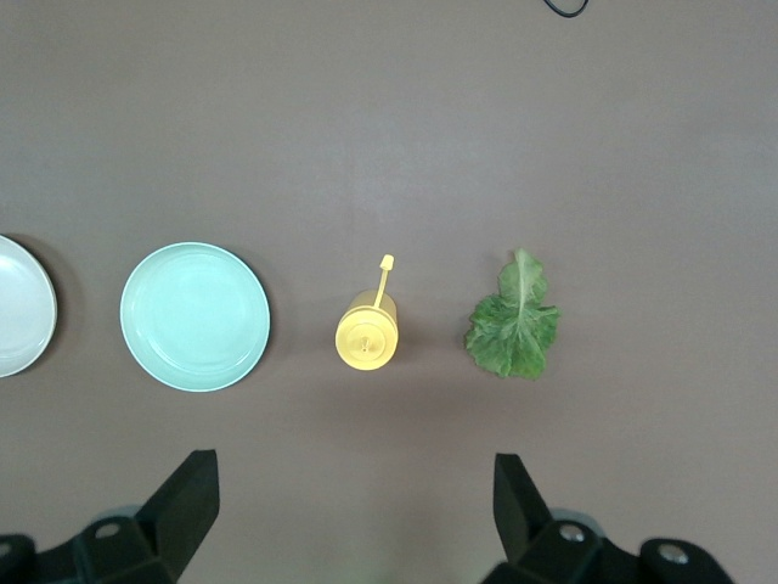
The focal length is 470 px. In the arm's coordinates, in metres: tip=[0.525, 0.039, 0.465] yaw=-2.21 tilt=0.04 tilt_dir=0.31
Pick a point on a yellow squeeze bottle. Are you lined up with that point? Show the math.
Yellow squeeze bottle: at (366, 337)
Spot straight below the gripper: (387, 326)
Error right in the image: about -0.021 m
Error up in the image: about -0.010 m
Image right, in the arm's axes = (cos(yaw), sin(yaw)) = (cos(-2.21), sin(-2.21)) = (-0.597, -0.803)
Image up, in the arm's axes = (-sin(yaw), cos(yaw)) = (0.803, -0.597)
Move = error right * image right + error up * image up = -0.021 * (-0.597, -0.803) + (-0.010) * (0.803, -0.597) = (0.005, 0.023) m
Goal = tip + move = (0.525, 0.039) + (0.005, 0.023) = (0.530, 0.062) m
Distance to move = sqrt(0.005^2 + 0.023^2) = 0.024 m
Lined up (within 0.02 m)? 0.024 >= 0.02, so no
